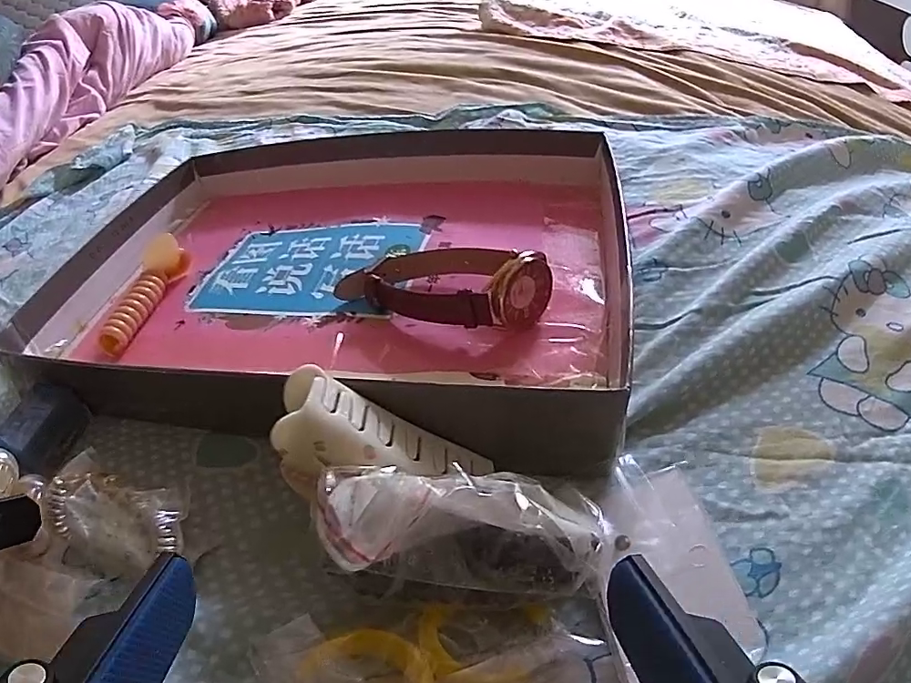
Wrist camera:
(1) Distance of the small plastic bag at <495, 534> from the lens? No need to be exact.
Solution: 14 cm
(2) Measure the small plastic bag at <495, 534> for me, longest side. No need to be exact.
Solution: 8 cm
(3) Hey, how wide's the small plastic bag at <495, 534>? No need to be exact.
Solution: 3 cm
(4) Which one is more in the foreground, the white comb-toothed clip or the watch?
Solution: The white comb-toothed clip
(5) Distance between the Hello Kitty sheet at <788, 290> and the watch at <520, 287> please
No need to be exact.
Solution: 13 cm
